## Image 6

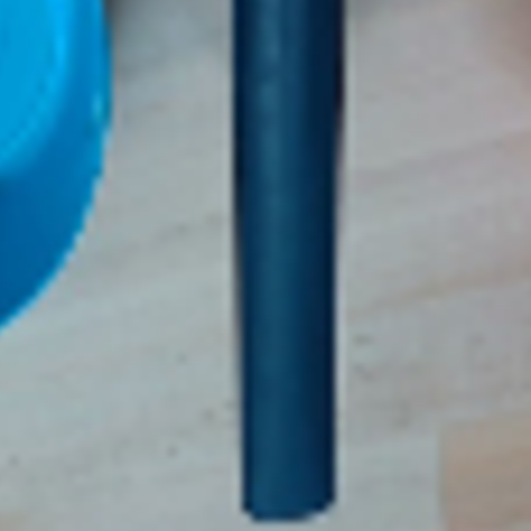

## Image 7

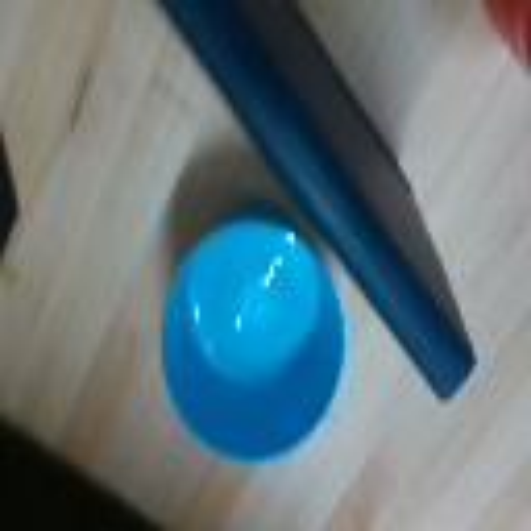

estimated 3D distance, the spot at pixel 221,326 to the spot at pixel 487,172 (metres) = 0.20
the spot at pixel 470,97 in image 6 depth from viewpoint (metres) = 0.36
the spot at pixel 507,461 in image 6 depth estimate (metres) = 0.39
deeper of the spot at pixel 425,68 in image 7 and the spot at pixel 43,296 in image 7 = spot at pixel 43,296 in image 7
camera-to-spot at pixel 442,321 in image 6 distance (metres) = 0.38
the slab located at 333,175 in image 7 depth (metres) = 0.18
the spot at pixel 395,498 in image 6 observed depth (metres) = 0.40
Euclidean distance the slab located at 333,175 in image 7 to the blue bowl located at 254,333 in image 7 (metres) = 0.20
